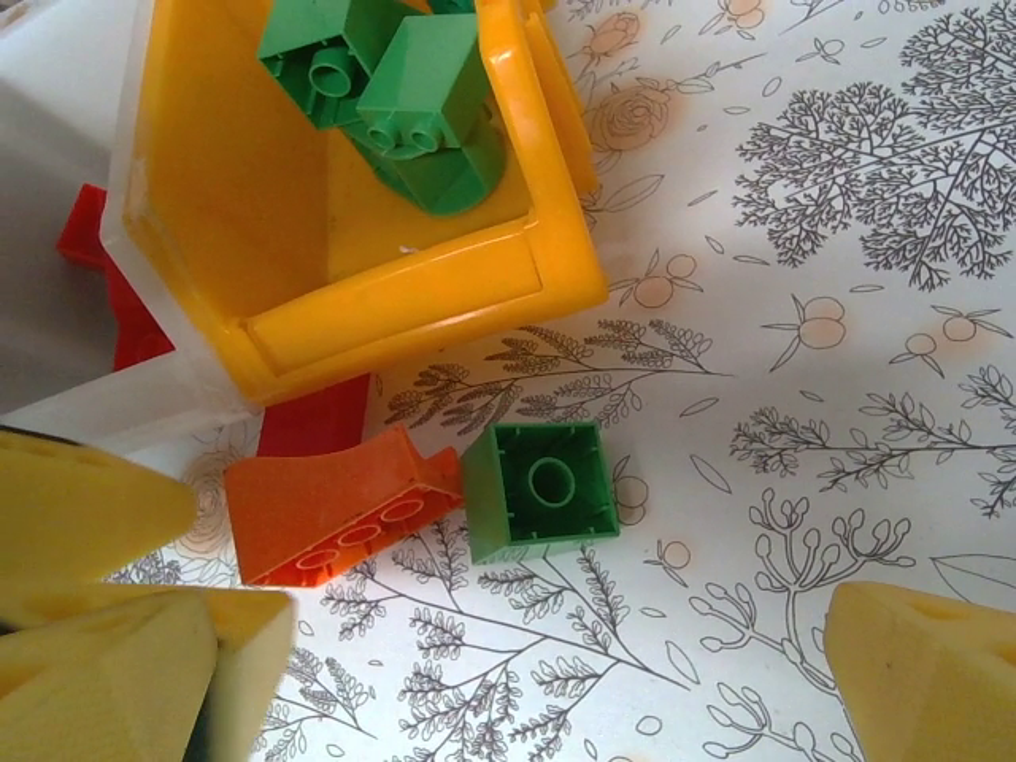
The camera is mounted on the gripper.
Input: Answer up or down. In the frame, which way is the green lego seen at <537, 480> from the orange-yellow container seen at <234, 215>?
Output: down
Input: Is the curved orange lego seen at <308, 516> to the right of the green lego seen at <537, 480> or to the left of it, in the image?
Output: left
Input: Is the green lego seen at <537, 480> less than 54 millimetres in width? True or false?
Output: true
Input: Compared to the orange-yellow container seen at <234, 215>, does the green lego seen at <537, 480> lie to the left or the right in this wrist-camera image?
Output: right
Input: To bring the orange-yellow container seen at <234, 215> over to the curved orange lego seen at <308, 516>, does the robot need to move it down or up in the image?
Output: down
